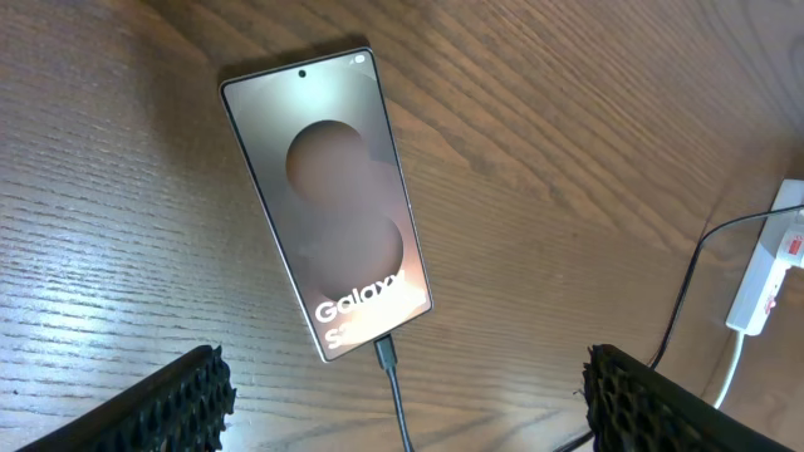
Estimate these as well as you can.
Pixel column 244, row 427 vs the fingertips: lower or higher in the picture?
lower

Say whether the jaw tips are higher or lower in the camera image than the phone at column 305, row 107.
lower

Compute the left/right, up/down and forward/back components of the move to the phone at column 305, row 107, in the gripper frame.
left by 1.9in, then up by 1.5in, then forward by 5.2in

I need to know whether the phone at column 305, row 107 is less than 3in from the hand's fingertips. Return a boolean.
false

